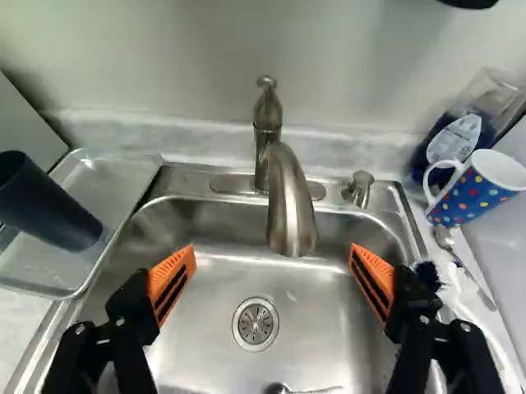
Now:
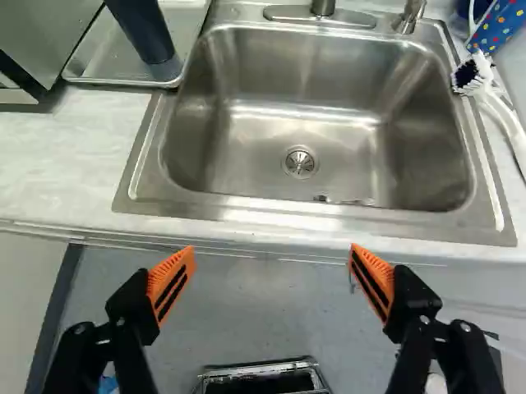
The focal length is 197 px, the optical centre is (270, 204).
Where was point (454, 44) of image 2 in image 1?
[412, 211]
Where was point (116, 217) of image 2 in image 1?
out of view
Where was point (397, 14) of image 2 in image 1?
[345, 180]
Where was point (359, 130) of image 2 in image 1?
[325, 279]
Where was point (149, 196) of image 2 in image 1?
out of view
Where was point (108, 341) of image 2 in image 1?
on the gripper
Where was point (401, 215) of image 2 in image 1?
out of view
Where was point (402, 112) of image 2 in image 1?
hidden
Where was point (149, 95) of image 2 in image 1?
[54, 298]
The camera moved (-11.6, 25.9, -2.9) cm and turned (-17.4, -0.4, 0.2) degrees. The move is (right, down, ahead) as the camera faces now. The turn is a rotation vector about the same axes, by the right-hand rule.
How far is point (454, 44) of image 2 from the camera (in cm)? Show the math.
Match in image 1: (412, 211)
Lens distortion: too large to triangulate
Depth ≈ 43.0 cm
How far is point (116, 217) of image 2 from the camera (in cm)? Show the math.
Match in image 1: out of view, so can't triangulate
Depth ≈ 29.7 cm
